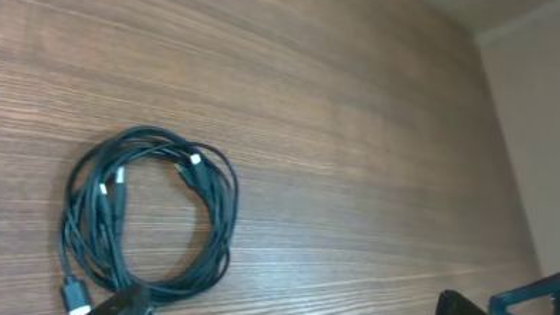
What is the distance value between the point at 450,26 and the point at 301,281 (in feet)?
2.33

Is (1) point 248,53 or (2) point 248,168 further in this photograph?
(1) point 248,53

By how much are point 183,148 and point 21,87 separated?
122mm

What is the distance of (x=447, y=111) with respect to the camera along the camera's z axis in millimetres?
801

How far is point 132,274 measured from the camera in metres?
0.34

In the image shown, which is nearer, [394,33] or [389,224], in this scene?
[389,224]

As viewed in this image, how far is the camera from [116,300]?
8.4 centimetres

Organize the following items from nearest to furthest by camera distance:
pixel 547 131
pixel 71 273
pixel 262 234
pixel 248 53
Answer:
pixel 71 273 < pixel 262 234 < pixel 248 53 < pixel 547 131

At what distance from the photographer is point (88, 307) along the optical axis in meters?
0.31

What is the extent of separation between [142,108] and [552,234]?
852 mm

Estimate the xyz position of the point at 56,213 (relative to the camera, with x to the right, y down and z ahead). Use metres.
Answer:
(-0.150, 0.037, 0.315)

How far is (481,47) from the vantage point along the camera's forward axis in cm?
103.0

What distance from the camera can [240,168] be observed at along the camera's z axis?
0.44 metres

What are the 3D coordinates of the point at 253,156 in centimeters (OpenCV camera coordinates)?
(-2.6, -0.1, 45.3)

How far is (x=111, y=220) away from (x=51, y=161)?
0.06 m

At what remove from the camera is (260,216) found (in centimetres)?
43.6

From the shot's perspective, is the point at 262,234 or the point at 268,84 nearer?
the point at 262,234

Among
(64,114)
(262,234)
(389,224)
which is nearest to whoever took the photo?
(64,114)

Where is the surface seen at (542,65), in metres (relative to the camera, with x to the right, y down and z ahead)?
(0.549, -0.192, 0.930)

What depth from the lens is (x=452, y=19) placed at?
954 millimetres

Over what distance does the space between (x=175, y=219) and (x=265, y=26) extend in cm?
26.0

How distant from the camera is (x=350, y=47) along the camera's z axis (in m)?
0.64

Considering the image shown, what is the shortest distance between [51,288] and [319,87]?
0.37 metres
